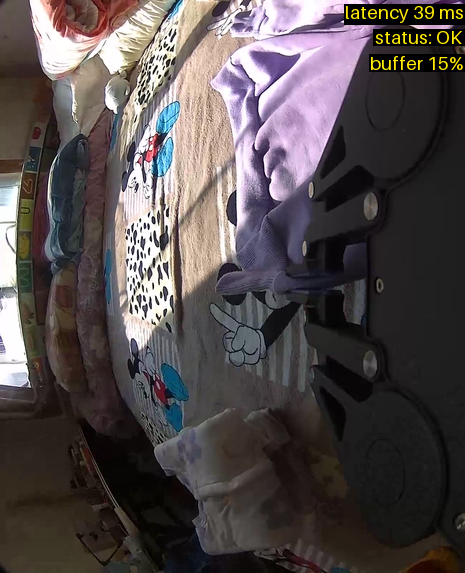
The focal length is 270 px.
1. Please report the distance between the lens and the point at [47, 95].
41.6 inches
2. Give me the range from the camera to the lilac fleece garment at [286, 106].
9.7 inches
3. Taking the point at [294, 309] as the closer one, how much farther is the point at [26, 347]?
31.7 inches
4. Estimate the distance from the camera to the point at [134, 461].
44.2 inches
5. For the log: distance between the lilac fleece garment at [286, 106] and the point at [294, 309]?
9.1 inches
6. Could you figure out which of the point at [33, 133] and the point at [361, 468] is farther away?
the point at [33, 133]
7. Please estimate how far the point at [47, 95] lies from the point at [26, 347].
60.7 inches
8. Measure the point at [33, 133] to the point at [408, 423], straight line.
72.0 inches
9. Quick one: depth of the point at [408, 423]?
1.7 inches
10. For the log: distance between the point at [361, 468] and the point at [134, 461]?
58.8 inches
